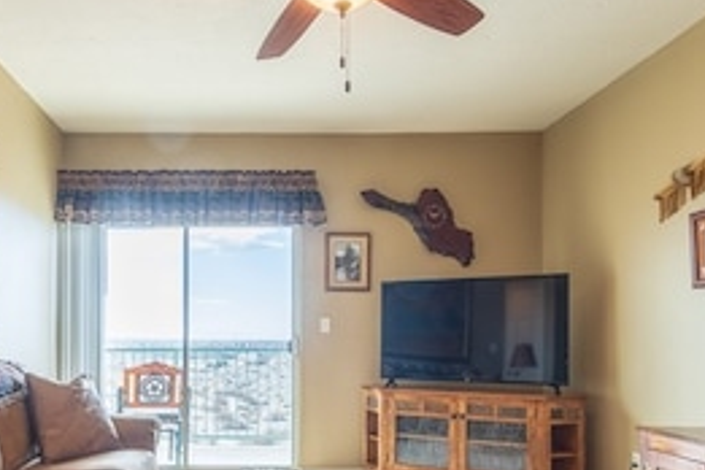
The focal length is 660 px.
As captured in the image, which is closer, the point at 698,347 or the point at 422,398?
the point at 698,347

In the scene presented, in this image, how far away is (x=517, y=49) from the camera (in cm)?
392

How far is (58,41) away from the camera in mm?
3424

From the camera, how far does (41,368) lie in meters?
4.17

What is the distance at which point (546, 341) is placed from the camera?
4271mm

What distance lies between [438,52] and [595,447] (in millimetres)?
2608

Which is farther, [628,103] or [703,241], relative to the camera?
[628,103]

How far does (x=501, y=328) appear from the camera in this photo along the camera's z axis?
4.42 m

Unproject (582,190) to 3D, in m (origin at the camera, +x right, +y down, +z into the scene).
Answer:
(1.45, -0.23, 4.83)

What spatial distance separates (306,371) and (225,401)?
85 cm

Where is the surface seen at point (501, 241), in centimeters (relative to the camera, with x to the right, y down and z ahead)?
(104, 11, 526)

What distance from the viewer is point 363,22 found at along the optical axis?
346cm

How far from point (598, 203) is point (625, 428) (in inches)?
55.6

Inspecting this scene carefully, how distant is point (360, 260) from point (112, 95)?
2.10 m

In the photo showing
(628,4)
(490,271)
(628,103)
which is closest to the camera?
(628,4)

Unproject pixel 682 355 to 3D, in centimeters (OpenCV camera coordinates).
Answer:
(164, 66, 369)

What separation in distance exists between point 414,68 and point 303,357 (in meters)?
2.14

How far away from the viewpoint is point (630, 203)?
4.28m

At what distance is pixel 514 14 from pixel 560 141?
1.84 metres

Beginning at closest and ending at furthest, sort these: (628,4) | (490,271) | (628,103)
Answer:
1. (628,4)
2. (628,103)
3. (490,271)

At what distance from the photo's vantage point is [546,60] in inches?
162

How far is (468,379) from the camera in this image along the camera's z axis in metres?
4.48

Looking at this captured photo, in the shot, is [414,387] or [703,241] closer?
[703,241]
